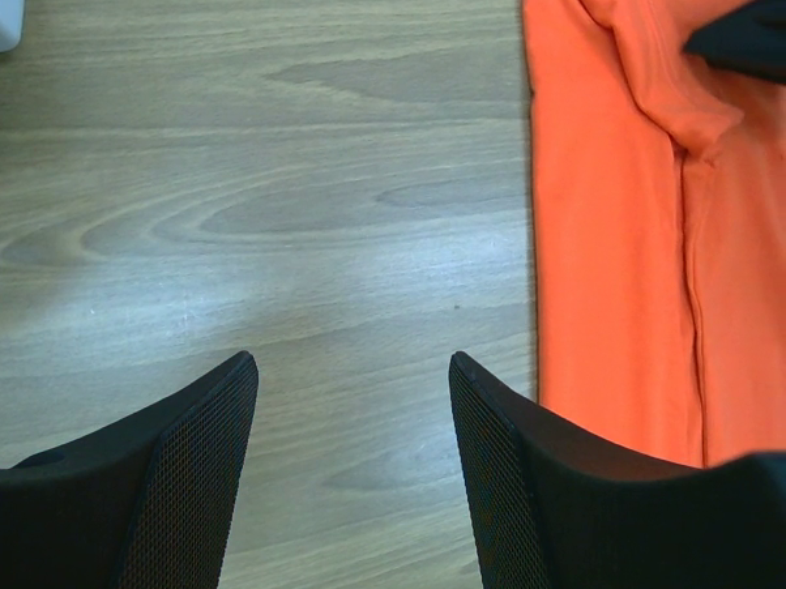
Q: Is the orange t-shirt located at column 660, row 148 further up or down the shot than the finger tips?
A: Up.
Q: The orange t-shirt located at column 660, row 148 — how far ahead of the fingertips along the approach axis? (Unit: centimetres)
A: Approx. 20.0 cm.
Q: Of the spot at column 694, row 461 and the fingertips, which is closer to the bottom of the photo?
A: The spot at column 694, row 461.
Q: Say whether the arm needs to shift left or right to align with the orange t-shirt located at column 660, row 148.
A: Right.
